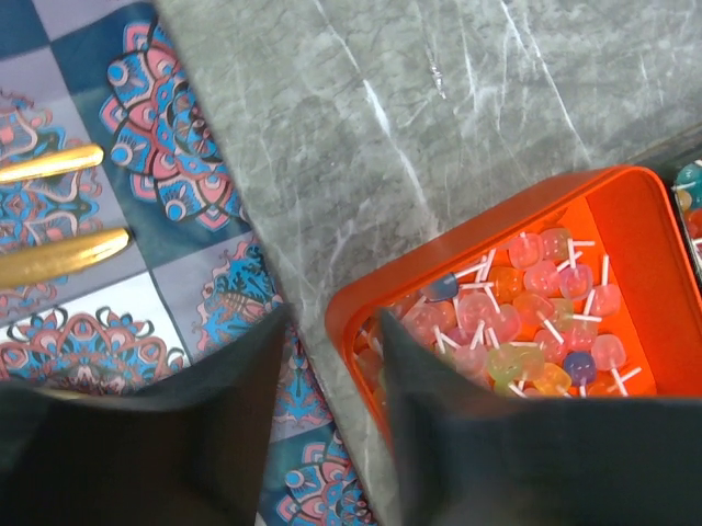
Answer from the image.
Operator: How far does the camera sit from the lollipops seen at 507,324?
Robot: 25.7 cm
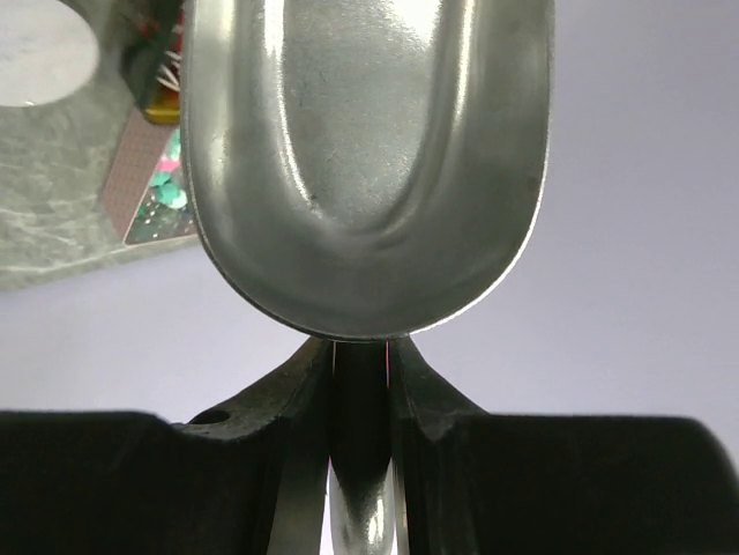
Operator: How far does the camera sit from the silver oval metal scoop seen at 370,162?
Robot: 12.0 cm
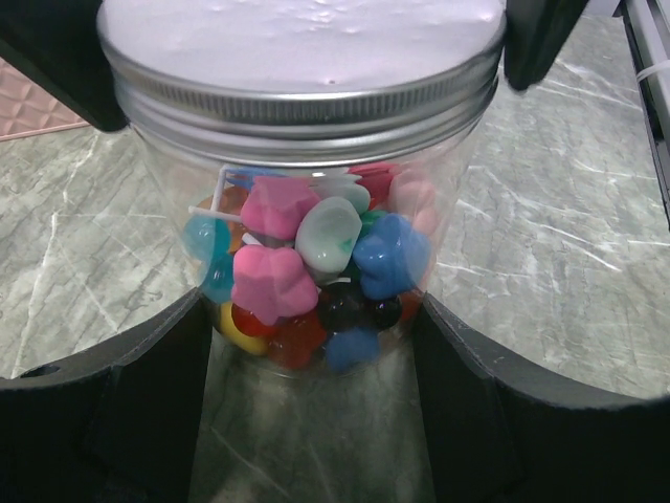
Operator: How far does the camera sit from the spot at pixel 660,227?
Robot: 18.2 cm
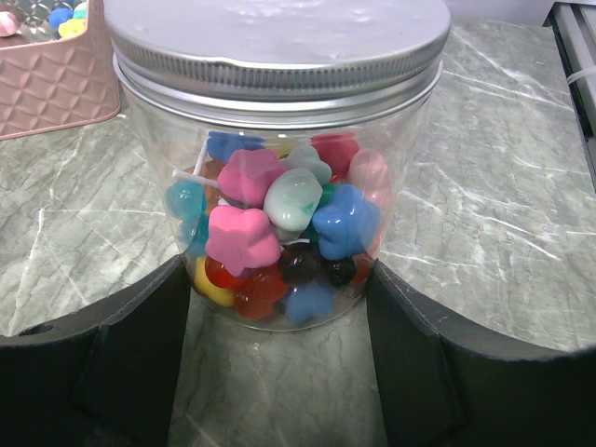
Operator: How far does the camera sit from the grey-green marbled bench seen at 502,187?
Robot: 19.2 cm
